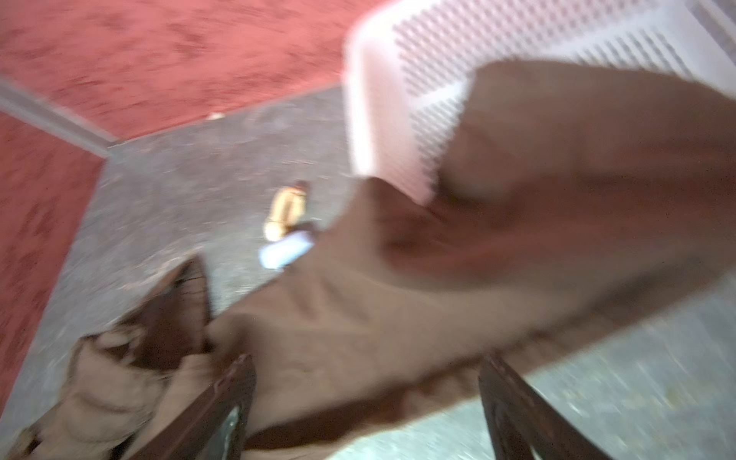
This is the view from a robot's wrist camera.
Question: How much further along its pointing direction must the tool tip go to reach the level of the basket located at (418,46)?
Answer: 0.280m.

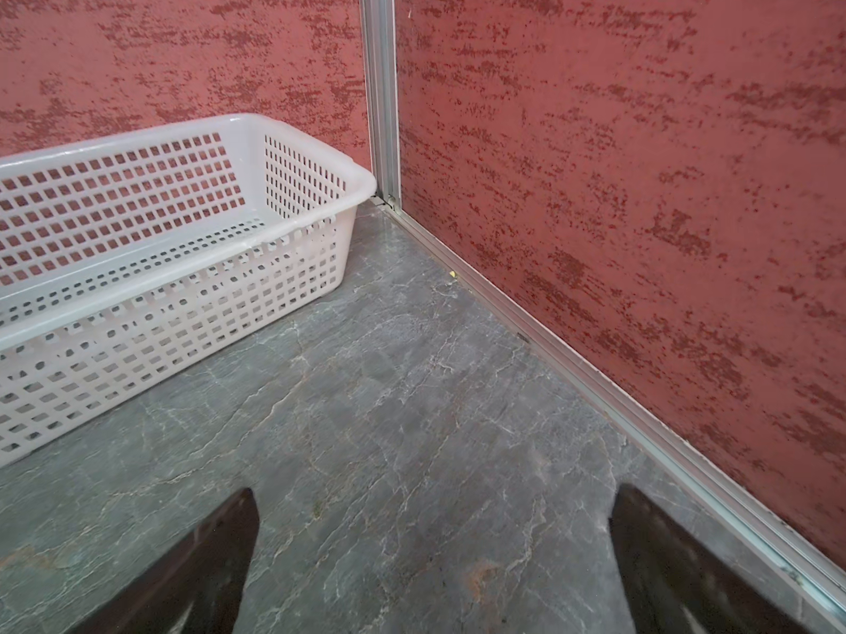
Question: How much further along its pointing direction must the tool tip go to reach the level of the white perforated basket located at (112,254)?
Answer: 0.299m.

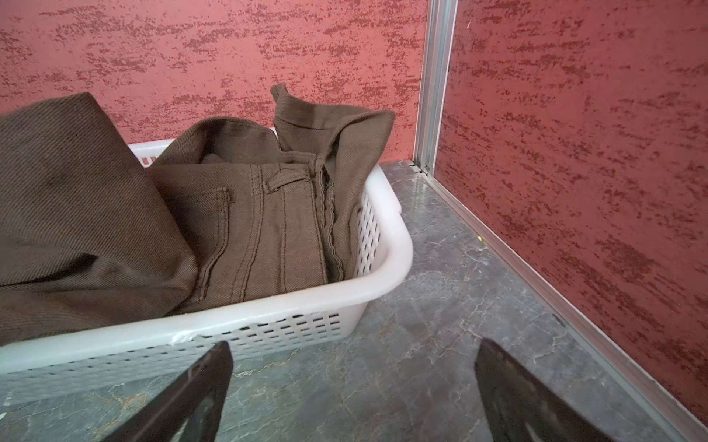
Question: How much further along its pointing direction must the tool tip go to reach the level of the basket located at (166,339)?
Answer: 0.017m.

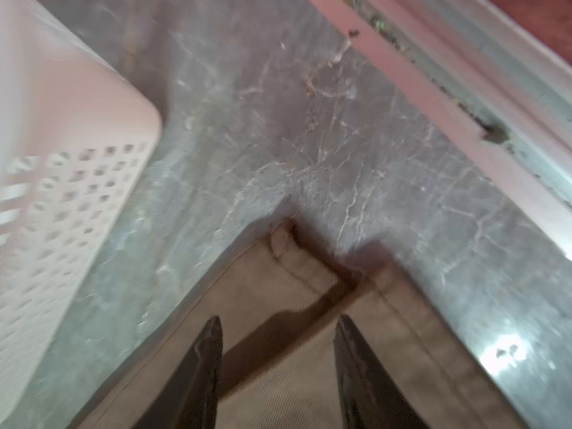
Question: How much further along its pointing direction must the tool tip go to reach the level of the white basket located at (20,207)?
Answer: 0.023m.

